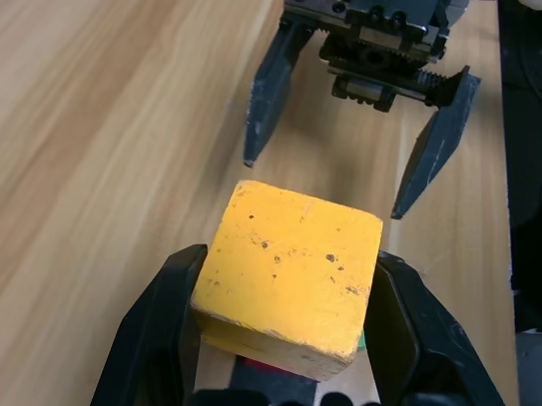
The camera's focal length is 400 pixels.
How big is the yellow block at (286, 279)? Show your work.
True size ≈ 4.6 cm
Edge pixels: (263, 361), (311, 197)
Size in the image = √((311 - 263)² + (361 - 197)²) = 171 px
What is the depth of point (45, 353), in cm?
21.5
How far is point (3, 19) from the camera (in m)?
0.324
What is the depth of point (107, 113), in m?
0.294
